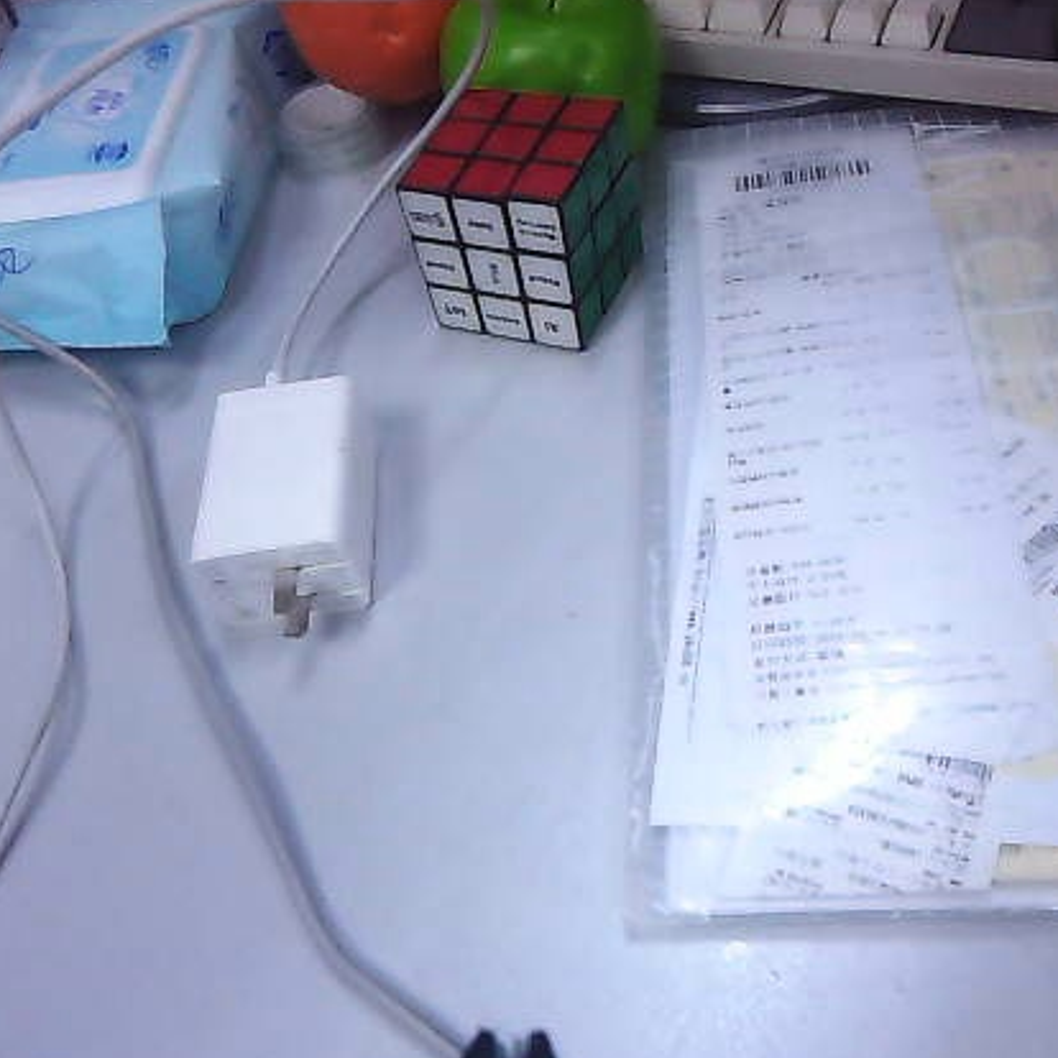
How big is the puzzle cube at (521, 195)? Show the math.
True size ≈ 7.9 cm
Opposite edges: (512, 334), (528, 92)
Size in pixels = √((528 - 512)² + (334 - 92)²) = 243 px
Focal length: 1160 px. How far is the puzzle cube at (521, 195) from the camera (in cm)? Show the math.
Distance = focal length × true size / size in pixels = 1160 × 7.9 / 243 = 37.7 cm
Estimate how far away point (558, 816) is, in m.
0.292
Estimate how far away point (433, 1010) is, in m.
0.267
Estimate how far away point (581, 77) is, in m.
0.390
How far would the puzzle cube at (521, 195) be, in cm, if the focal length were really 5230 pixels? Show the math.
Distance = focal length × true size / size in pixels = 5230 × 7.9 / 243 = 170.0 cm
